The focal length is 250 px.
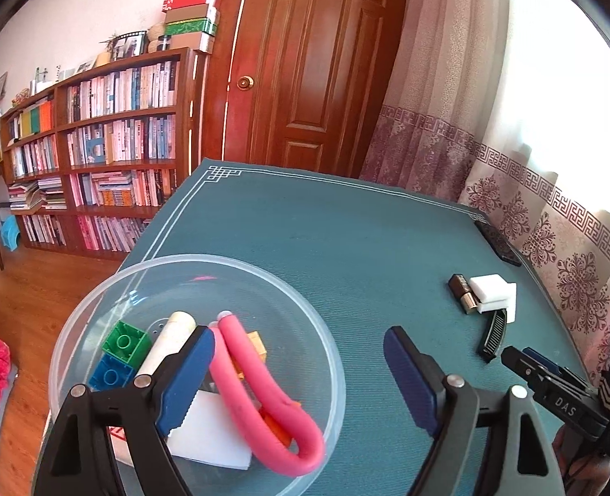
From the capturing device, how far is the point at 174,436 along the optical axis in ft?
0.334

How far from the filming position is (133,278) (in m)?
0.190

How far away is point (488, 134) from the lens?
1.612 ft

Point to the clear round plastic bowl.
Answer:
[324, 342]

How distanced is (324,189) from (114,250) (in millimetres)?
1385

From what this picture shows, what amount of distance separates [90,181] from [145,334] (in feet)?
4.518

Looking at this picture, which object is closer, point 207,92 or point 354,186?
point 354,186

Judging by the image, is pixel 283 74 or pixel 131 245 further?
pixel 131 245

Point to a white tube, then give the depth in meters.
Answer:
[168, 338], 0.149 meters

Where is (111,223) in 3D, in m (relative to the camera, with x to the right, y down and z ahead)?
(-1.083, -0.153, 1.103)

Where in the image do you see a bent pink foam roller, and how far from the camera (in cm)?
(263,399), 12.3 cm

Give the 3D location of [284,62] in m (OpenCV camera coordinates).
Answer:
(-0.085, -0.826, 0.892)

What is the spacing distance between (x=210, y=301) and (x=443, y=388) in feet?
0.671

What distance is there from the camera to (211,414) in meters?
0.119

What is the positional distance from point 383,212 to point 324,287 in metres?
0.247

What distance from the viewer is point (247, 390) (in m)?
0.133

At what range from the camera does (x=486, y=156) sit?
1.701 ft

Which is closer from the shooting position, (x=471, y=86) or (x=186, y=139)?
(x=471, y=86)

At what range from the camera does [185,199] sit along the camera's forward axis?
374mm

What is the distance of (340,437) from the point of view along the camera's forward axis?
145 millimetres
